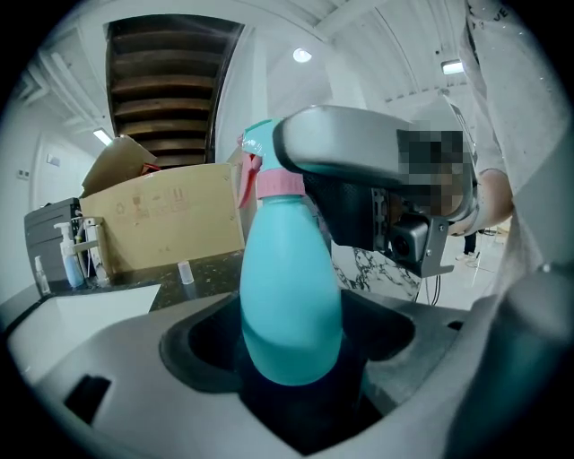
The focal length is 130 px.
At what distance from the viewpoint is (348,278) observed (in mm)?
653

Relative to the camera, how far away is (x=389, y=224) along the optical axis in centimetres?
11.5

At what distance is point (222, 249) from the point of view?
406mm

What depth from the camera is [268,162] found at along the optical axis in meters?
0.066

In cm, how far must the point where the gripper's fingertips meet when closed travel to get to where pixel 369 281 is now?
60.9

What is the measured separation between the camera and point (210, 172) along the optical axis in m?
0.335

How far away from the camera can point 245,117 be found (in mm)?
697

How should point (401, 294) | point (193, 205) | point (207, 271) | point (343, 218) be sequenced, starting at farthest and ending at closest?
point (401, 294)
point (193, 205)
point (207, 271)
point (343, 218)

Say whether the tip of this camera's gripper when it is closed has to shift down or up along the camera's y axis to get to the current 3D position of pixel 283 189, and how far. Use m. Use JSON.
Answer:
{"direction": "up", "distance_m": 0.072}

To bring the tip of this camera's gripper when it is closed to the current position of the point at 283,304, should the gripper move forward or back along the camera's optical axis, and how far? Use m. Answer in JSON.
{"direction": "back", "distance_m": 0.051}

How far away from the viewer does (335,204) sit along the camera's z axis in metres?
0.119

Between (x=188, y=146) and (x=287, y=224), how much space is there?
217.8 centimetres

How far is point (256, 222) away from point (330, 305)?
0.192 ft

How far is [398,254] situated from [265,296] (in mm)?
110

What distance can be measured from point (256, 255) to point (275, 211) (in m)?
0.024

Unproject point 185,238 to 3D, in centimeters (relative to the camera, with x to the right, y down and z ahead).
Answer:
(-30.0, 3.2, 33.6)

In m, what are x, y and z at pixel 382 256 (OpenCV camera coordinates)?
(0.388, 0.120, 0.489)

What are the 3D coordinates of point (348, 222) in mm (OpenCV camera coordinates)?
(58, -5, 125)

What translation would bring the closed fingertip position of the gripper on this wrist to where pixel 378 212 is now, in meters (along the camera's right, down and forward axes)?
(0.080, -0.068, 0.008)

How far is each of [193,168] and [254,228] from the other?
37.5 cm

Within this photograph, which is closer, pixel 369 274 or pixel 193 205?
pixel 193 205

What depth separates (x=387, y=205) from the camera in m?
0.113

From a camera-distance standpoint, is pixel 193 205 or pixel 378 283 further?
pixel 378 283

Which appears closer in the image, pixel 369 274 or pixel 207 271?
pixel 207 271

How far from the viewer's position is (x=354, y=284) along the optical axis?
621 millimetres

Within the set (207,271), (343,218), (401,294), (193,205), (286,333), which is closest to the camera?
(286,333)

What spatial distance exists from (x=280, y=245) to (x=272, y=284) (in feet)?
0.063
